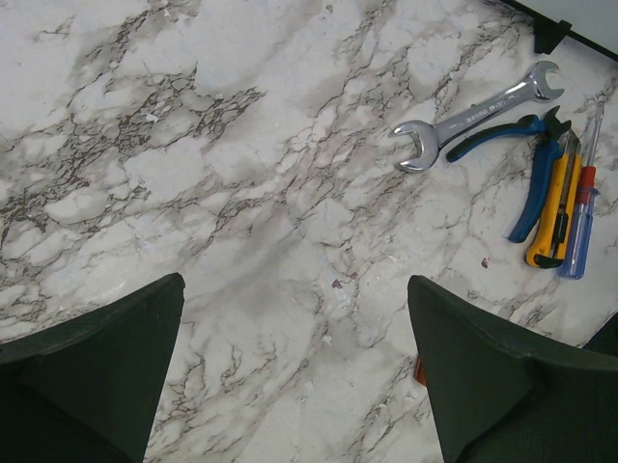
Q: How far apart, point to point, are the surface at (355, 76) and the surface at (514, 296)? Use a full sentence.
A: The straight-line distance between the surface at (355, 76) and the surface at (514, 296) is 26 centimeters.
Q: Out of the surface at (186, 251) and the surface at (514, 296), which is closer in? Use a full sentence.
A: Of the surface at (514, 296) and the surface at (186, 251), the one nearer the lens is the surface at (186, 251).
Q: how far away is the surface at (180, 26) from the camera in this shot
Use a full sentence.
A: Judging by eye, the surface at (180, 26) is 30 centimeters from the camera.
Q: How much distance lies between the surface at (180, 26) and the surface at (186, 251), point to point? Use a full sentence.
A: The distance separating the surface at (180, 26) and the surface at (186, 251) is roughly 18 centimeters.
